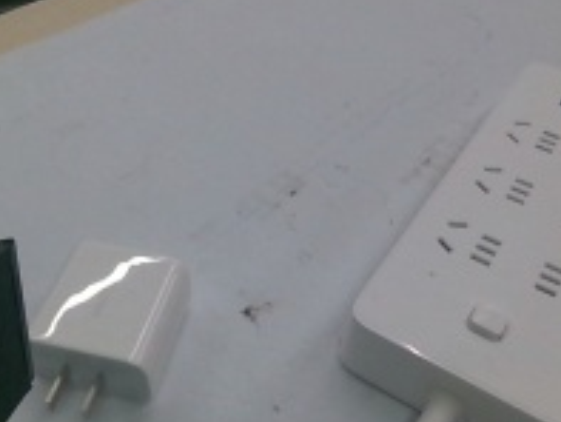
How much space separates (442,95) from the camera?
1.222ft

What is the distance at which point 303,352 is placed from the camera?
0.237 meters

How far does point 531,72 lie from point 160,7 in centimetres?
24.6

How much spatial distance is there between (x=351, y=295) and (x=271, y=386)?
56mm

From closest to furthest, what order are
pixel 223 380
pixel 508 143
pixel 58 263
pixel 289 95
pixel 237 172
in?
pixel 223 380
pixel 58 263
pixel 508 143
pixel 237 172
pixel 289 95

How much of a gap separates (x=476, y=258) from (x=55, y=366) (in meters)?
0.160

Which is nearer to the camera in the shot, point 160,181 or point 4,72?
point 160,181

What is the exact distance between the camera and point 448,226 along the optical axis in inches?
9.79

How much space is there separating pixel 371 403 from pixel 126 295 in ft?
0.319

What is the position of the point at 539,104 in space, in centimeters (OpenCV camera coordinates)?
(12.9, -5.3, 31.7)

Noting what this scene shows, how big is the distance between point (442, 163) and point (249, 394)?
0.167m

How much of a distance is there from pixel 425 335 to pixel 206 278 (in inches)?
3.83

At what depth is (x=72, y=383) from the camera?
0.703 ft

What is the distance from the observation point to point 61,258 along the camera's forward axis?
26.5 cm

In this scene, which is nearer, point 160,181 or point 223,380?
point 223,380

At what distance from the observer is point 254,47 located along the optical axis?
1.317 ft

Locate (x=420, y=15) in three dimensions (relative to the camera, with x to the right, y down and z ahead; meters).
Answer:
(0.097, -0.135, 0.444)

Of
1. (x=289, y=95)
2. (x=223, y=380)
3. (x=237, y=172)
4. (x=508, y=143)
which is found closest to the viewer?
(x=223, y=380)

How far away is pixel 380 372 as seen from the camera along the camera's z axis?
0.219 meters

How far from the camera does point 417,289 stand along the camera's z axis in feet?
0.734

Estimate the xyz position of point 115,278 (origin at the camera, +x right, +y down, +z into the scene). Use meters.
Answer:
(-0.061, 0.025, 0.224)

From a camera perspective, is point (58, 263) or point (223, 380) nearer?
point (223, 380)

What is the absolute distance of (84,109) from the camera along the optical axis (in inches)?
13.53
